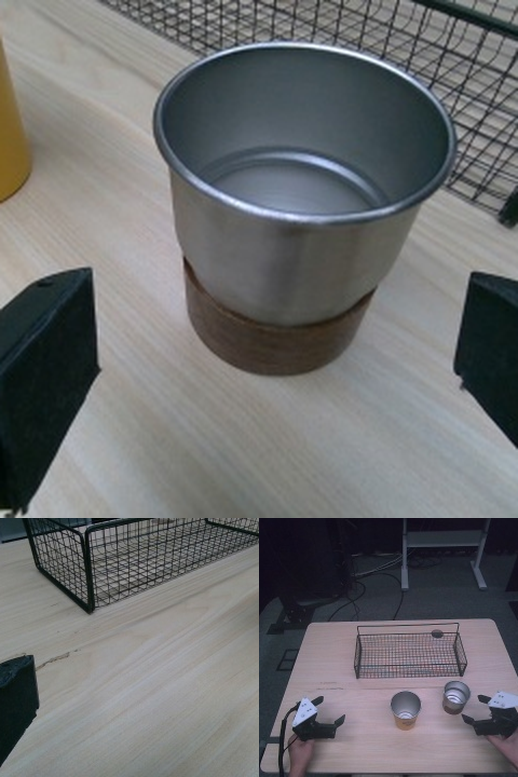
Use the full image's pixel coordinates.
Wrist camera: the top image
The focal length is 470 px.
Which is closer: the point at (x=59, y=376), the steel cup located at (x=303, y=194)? The point at (x=59, y=376) is in front.
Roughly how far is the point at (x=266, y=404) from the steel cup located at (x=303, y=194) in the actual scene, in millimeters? Estimated: 73 millimeters.
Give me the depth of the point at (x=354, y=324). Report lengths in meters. About 0.160 meters.
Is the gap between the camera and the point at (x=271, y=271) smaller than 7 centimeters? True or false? false
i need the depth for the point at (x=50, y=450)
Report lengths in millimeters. Looks like 76 millimeters.
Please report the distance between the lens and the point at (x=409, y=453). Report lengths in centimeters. Roughly 15.4 centimeters.
